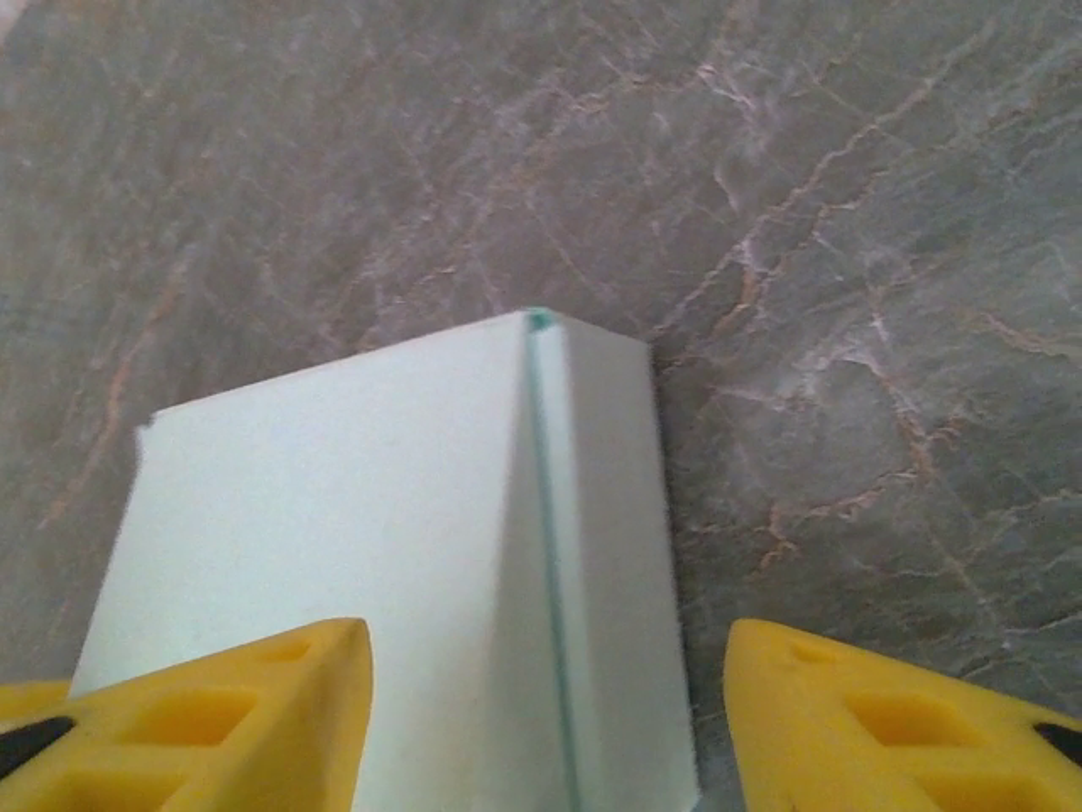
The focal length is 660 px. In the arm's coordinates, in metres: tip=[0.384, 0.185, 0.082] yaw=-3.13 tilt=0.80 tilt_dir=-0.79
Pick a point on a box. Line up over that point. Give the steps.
Box: pixel (372, 542)
Spot straight below the gripper: (717, 582)
Error right in the image ≈ -0.048 m
Error up in the image ≈ 0.011 m
Image right, in the arm's axes = (cos(yaw), sin(yaw)) = (cos(-3.13), sin(-3.13)) = (-1.000, -0.012)
Image up, in the arm's axes = (-sin(yaw), cos(yaw)) = (0.012, -1.000)
Move = error right · image right + error up · image up = -0.048 · (-1.000, -0.012) + 0.011 · (0.012, -1.000) = (0.048, -0.010) m
Target = tip + move = (0.384, 0.185) + (0.048, -0.010) = (0.432, 0.175) m
Length of the move = √(0.048² + (-0.010)²) = 0.049 m
Lined up to begin with (within 0.02 m)? 0.049 ≥ 0.02, so no
